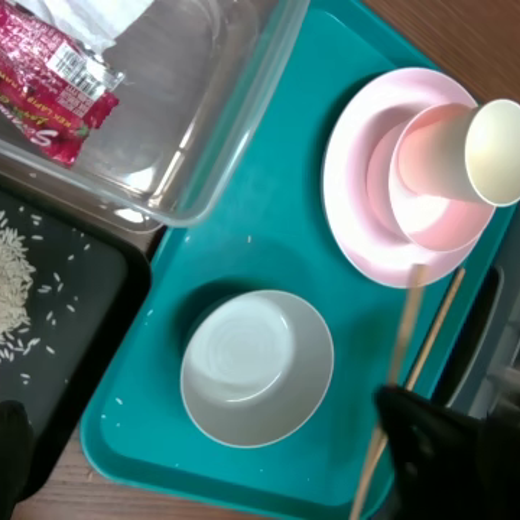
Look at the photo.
Query: Which way is the plate at pixel (350, 217), left or right of the gripper jaws?
Result: right
Query: In the approach direction, what's the distance between the fingertips and the black tray at pixel (106, 282)?
Result: 8.9 in
Query: In this image, how far are the gripper's fingertips from the teal serving tray at pixel (226, 275)?
Result: 10.9 in
Query: find the forward offset of the tub at pixel (226, 87) from the fingertips along the tool axis
Result: 11.5 in
Query: how far ahead along the gripper direction is the plate at pixel (350, 217)
Result: 11.8 in
Query: hmm, the tub at pixel (226, 87)... left of my hand or right?
Result: left
Query: Distance of the grey-green bowl at pixel (256, 367) from the gripper fingertips?
Result: 11.8 in
Query: How much do I need to move up or down, in my own frame, to center the gripper on the tub at pixel (226, 87)?
Result: up 1.4 in
